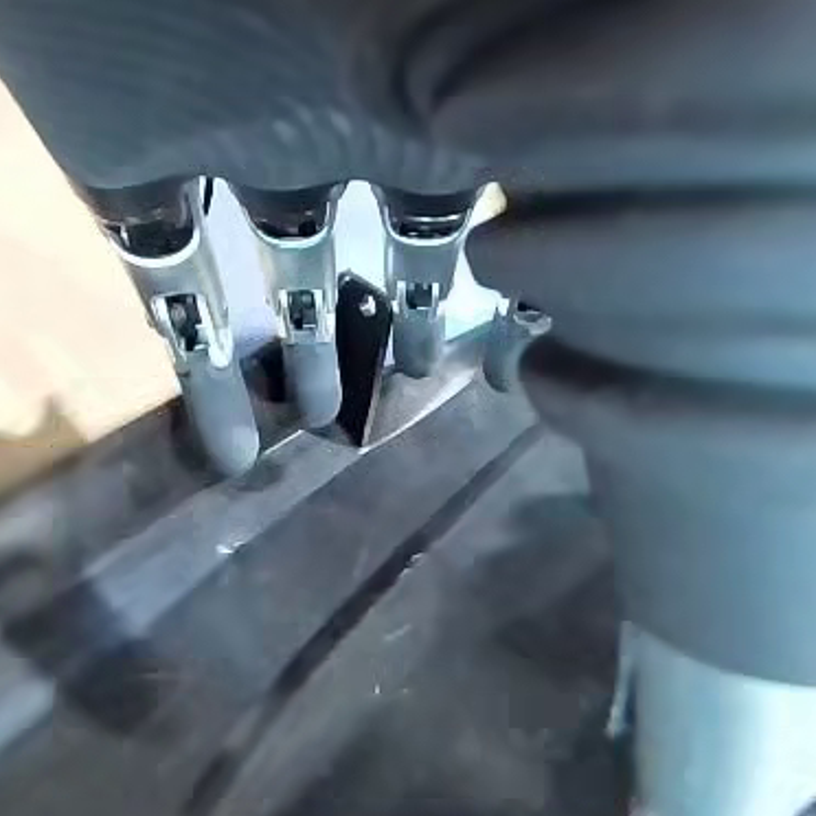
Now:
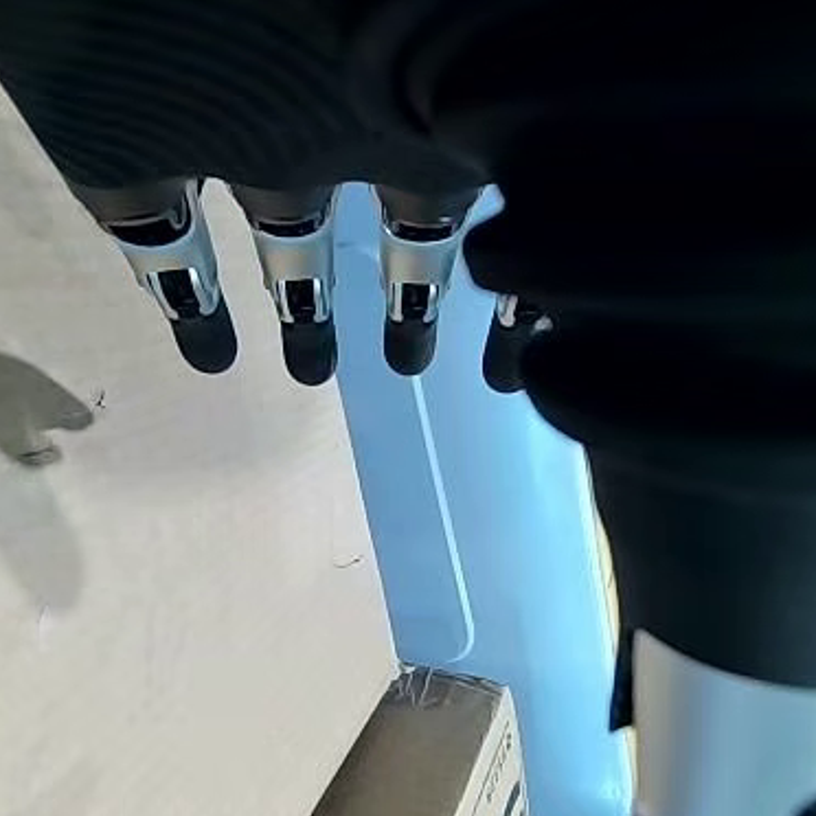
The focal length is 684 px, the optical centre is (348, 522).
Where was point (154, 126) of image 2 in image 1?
on the gripper
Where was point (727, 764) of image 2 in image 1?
on the gripper
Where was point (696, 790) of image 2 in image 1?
on the gripper
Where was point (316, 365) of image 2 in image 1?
moved
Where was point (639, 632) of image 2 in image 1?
on the gripper
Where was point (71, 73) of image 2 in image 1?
on the gripper
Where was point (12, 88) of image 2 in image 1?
on the gripper
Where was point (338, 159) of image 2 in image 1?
on the gripper
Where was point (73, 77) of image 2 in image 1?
on the gripper
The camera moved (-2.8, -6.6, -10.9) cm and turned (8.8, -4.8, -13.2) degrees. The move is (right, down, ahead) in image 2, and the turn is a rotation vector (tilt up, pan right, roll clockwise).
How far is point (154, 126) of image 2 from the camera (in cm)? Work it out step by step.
Same point in image 1: it moves with the camera, so can't triangulate
Depth ≈ 7.6 cm
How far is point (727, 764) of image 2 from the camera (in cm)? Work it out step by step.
Same point in image 1: it moves with the camera, so can't triangulate
Depth ≈ 7.0 cm
